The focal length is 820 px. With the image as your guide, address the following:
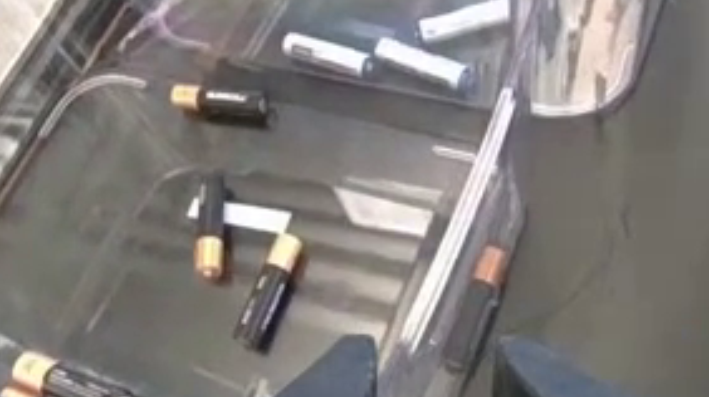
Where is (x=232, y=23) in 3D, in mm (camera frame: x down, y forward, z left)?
(-81, 383, 57)

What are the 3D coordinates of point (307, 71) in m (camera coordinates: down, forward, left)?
(-0.055, 0.359, 0.020)

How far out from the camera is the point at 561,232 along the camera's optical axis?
0.294 metres

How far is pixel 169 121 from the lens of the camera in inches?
14.51

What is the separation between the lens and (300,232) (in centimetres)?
32.1

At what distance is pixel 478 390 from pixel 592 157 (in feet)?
0.326

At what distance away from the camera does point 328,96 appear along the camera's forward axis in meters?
0.351

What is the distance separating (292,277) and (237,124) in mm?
82

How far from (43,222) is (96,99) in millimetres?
65

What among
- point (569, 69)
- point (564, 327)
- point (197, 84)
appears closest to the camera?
point (564, 327)

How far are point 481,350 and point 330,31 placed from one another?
160 mm

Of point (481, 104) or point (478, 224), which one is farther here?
point (481, 104)

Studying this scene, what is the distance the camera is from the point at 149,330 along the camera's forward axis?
12.55 inches

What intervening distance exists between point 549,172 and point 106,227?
18.6 centimetres

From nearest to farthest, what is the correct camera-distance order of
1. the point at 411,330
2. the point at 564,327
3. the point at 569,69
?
the point at 411,330 < the point at 564,327 < the point at 569,69

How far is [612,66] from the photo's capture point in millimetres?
318

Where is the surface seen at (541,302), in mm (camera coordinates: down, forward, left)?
(37, 283, -66)

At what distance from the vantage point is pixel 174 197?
1.140 ft

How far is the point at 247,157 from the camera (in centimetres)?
34.8

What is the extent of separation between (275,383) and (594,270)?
0.121 metres

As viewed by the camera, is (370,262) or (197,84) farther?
(197,84)

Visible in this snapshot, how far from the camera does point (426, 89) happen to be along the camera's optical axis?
13.24 inches

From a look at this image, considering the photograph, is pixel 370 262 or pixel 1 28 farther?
pixel 1 28
